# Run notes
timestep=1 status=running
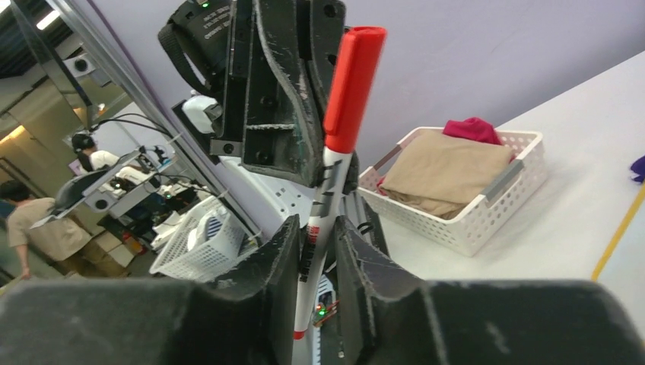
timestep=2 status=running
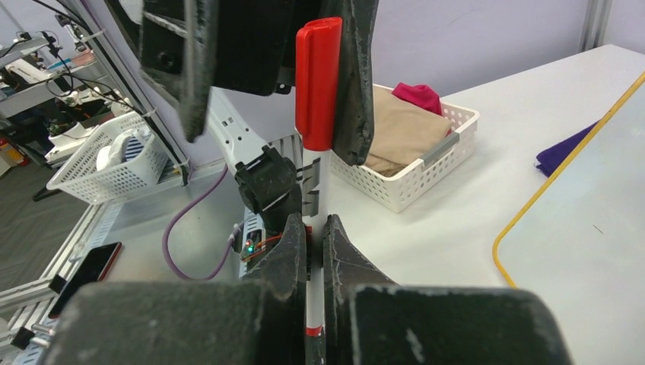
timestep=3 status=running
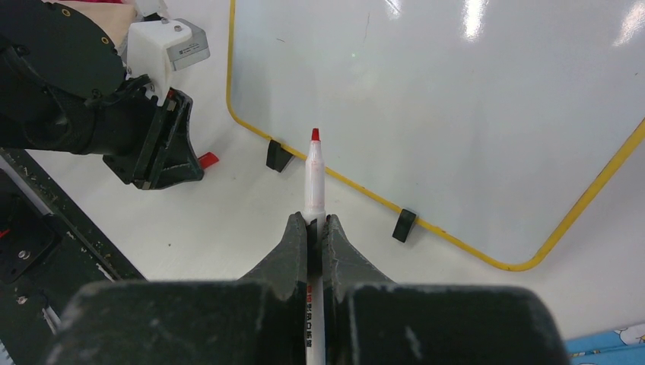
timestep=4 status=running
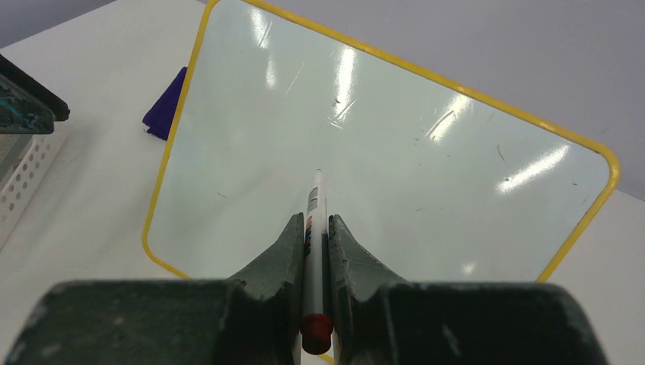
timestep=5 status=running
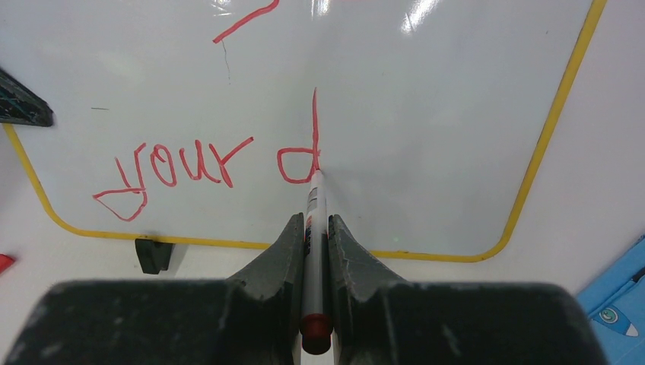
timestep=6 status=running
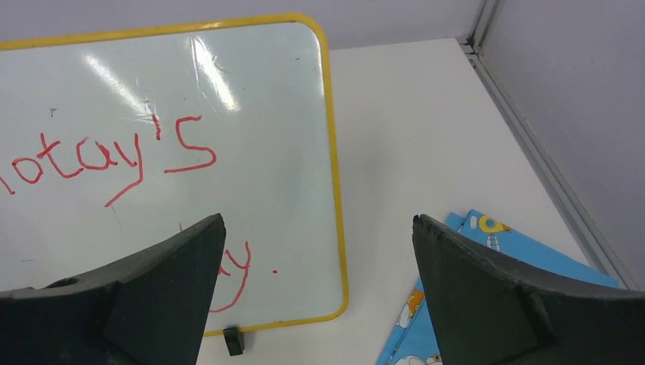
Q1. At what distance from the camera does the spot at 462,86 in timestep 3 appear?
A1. Around 23.3 centimetres.

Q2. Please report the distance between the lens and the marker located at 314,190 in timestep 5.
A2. Around 19.3 centimetres.

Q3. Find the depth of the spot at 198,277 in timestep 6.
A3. 11.7 centimetres, roughly.

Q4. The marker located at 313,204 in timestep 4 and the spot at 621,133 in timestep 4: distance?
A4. About 63.6 centimetres.

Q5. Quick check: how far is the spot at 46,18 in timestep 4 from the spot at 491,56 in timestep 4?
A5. Around 81.4 centimetres, point to point.

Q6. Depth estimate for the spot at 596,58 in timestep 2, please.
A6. Somewhere near 70.0 centimetres.

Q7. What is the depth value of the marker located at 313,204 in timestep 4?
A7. That's 16.9 centimetres.

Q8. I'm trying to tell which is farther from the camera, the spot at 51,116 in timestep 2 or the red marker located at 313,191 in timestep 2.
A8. I think the spot at 51,116 in timestep 2.

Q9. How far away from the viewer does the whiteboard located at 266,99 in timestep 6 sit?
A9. Approximately 25.4 centimetres.

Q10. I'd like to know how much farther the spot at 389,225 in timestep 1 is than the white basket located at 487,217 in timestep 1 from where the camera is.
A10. 17.9 centimetres.

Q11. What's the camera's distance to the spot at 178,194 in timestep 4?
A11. Looks like 32.4 centimetres.

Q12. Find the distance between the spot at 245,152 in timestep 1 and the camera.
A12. The spot at 245,152 in timestep 1 sits about 18.4 centimetres away.

